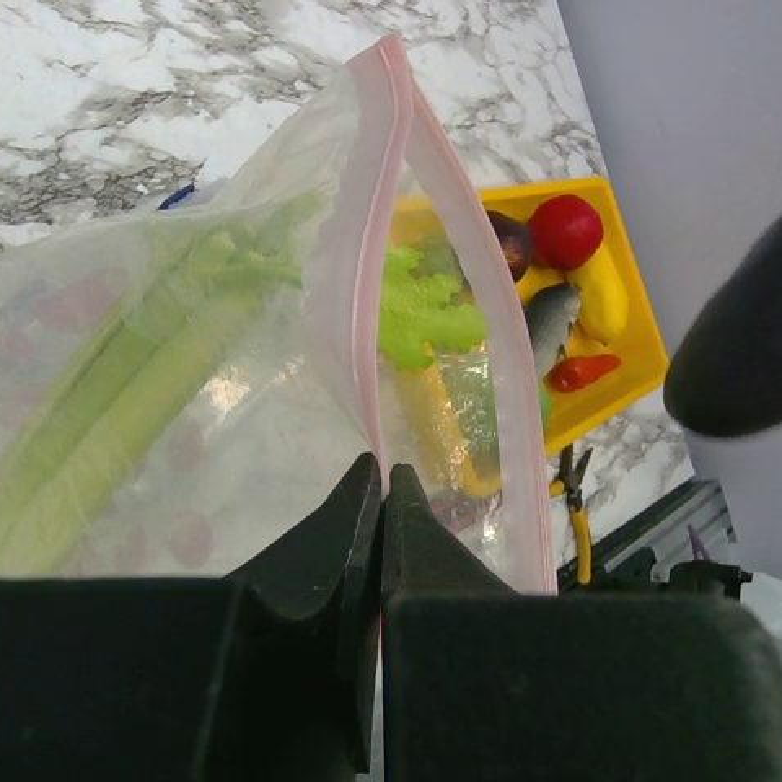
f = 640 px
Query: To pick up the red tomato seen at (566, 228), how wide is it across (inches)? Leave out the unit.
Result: 2.9
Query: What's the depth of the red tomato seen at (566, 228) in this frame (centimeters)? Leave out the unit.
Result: 65.5
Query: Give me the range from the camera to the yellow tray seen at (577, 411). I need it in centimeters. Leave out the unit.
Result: 66.6
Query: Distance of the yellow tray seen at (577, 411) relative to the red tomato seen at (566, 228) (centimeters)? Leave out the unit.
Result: 18.9
